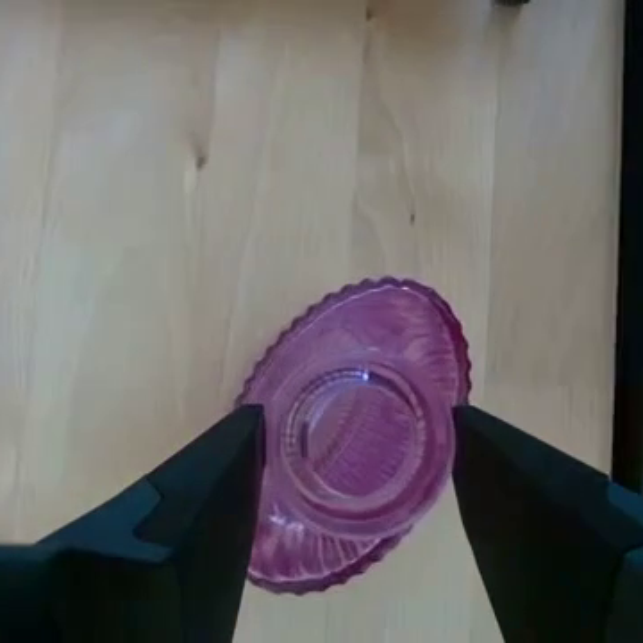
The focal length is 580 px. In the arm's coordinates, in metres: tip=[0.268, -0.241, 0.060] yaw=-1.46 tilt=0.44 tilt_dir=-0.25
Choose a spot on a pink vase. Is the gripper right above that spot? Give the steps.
Pink vase: pixel (352, 438)
Going straight down, the gripper lands at: (351, 427)
Gap right in the picture ≈ 0.000 m
Gap up in the picture ≈ -0.002 m
Picture right, in the arm's axes = (cos(yaw), sin(yaw)) = (cos(-1.46), sin(-1.46)) = (0.111, -0.994)
Picture up, in the arm's axes = (-sin(yaw), cos(yaw)) = (0.994, 0.111)
Move = gap right × picture right + gap up × picture up = 0.000 × (0.111, -0.994) + (-0.002) × (0.994, 0.111) = (-0.002, 0.000) m
New position = tip + move = (0.268, -0.241) + (-0.002, 0.000) = (0.266, -0.241) m
Distance to move = √((-0.002)² + 0.000²) = 0.002 m
Lined up (within 0.02 m)? 0.002 < 0.02, so yes
